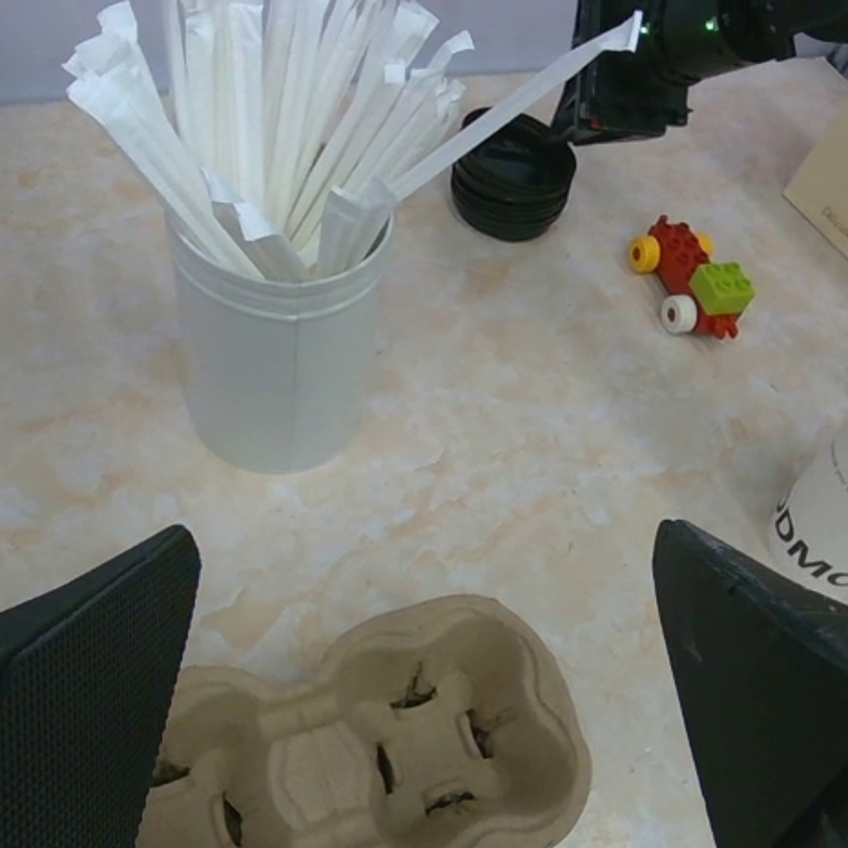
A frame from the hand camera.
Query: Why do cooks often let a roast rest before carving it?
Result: Resting helps the meat hold on to more of its juices when it's cut.
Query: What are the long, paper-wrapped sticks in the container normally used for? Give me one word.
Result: Drinking
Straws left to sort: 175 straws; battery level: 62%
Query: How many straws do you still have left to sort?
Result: I have 175 straws left to sort.
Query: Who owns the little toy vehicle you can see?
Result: I can't tell from the photo.
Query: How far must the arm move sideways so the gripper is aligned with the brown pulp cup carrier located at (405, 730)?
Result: left by 0.3 in
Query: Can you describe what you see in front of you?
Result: I see a light, marbled tabletop with a container of paper-wrapped straws, a brown molded carrier, a stack of black lids or shallow dishes, a small toy vehicle made of bricks and part of a white cup, with black gripper fingers at the edges.
